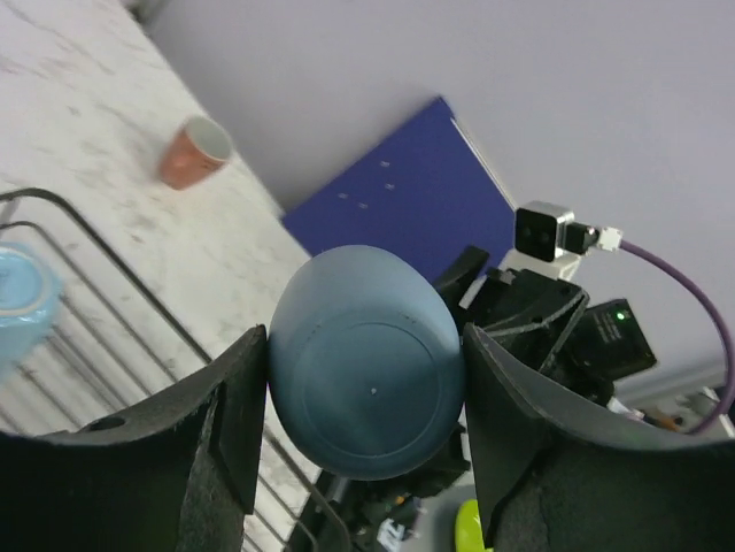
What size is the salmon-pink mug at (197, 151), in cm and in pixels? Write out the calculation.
True span ≈ 9.9 cm
Endpoints: (174, 188), (216, 124)
Span in pixels = √((216 - 174)² + (188 - 124)²) = 77 px
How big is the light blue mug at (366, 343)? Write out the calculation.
True span ≈ 7.2 cm
Endpoints: (366, 246), (366, 480)
Span in pixels = 480 - 246 = 234 px
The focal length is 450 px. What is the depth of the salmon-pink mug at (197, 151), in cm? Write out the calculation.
Distance = focal length × true span / span in pixels = 450 × 9.9 / 77 = 57.9 cm
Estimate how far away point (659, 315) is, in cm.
74.3
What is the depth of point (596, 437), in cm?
5.9
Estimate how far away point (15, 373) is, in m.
0.367
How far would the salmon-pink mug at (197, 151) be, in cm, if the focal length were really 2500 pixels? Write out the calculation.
Distance = focal length × true span / span in pixels = 2500 × 9.9 / 77 = 321.4 cm
